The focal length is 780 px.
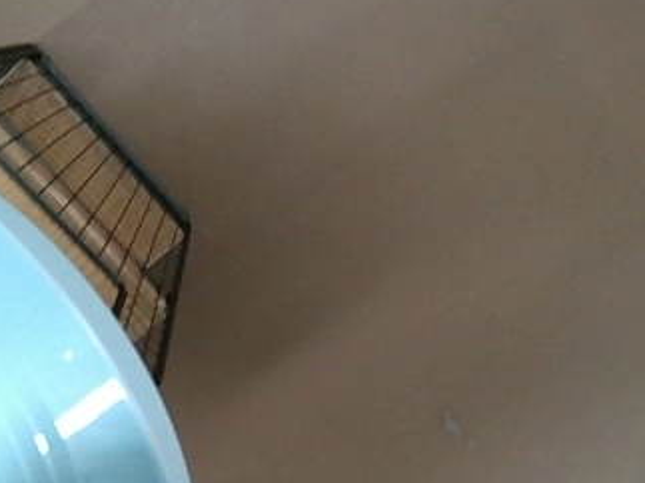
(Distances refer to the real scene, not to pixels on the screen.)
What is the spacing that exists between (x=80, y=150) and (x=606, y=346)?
409 mm

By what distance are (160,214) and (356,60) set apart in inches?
6.51

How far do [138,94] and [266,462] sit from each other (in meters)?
0.30

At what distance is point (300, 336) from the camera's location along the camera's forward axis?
1.884 feet

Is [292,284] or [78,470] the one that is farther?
[292,284]

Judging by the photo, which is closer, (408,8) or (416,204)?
(408,8)

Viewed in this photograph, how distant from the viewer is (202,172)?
1.740ft

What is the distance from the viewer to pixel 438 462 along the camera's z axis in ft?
2.03

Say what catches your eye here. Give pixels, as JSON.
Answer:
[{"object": "basket", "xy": [56, 182]}]

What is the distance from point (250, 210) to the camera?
21.33 inches

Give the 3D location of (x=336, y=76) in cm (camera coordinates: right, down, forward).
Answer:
(0.8, -10.8, 52.1)

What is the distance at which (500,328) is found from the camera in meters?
0.59

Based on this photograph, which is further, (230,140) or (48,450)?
(230,140)

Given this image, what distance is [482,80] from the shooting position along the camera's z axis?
1.742 ft

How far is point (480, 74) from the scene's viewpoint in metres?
0.53

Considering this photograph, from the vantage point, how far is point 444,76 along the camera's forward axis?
52.7 centimetres

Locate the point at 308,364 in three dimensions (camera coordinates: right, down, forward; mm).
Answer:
(-11, 93, 582)

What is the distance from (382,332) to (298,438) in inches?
4.29
